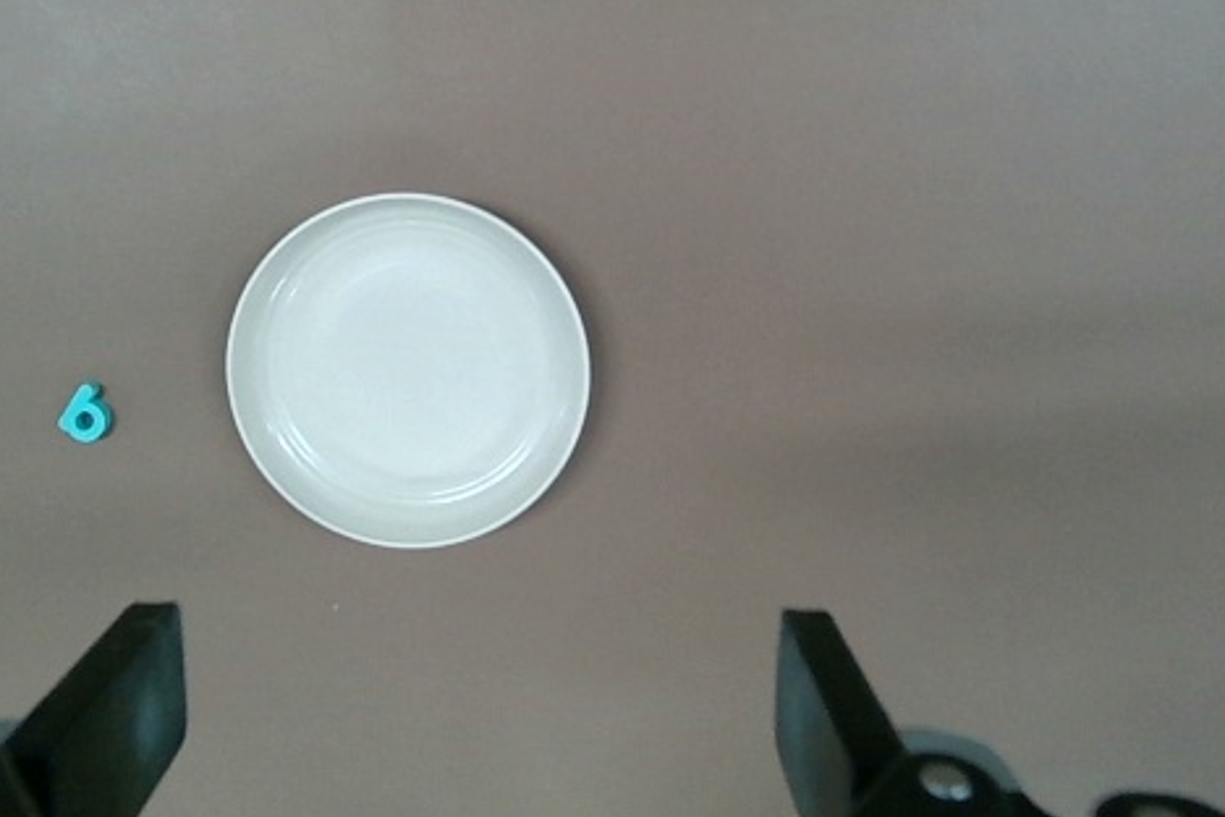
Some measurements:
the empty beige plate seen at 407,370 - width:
19.9 cm
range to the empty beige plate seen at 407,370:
57.1 cm
